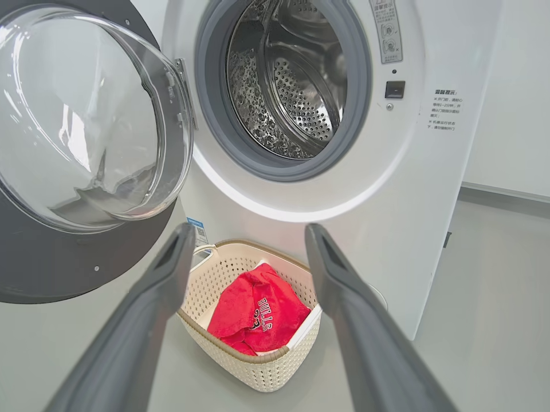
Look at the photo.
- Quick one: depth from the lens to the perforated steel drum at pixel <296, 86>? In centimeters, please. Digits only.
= 79.5
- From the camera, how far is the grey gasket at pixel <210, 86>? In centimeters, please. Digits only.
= 51.2
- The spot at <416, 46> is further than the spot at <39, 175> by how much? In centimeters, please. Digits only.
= 5.6
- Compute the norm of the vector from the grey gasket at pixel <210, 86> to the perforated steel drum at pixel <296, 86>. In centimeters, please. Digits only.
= 34.7
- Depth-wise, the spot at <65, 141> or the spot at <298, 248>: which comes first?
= spot at <65, 141>
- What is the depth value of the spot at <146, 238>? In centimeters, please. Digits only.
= 43.2
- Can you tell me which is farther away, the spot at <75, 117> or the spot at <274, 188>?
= spot at <274, 188>
